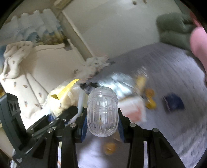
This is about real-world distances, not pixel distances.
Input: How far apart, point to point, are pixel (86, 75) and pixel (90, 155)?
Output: 80.4 centimeters
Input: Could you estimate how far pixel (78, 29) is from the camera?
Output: 105.9 centimeters
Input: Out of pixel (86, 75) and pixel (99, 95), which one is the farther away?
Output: pixel (86, 75)
